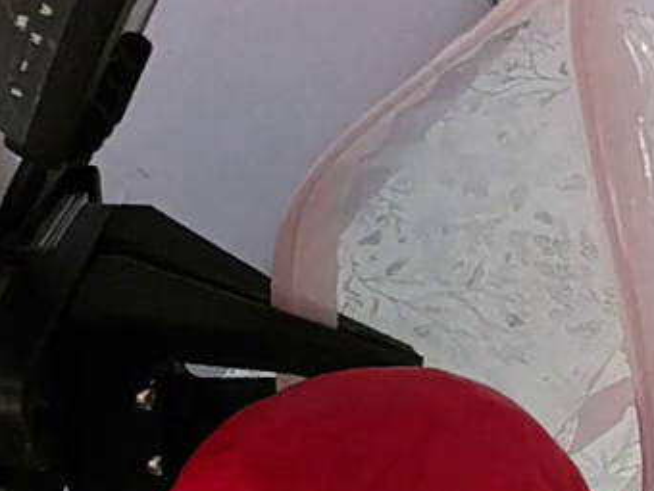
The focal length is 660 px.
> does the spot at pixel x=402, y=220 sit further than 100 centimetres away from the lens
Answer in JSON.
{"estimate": false}
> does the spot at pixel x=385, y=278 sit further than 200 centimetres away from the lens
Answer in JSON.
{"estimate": false}
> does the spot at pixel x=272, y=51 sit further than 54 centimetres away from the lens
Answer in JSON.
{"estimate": true}
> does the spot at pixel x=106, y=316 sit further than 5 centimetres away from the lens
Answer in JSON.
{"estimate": true}
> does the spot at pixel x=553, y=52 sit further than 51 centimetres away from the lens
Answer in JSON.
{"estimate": true}
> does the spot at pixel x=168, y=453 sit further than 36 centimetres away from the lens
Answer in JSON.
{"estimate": false}
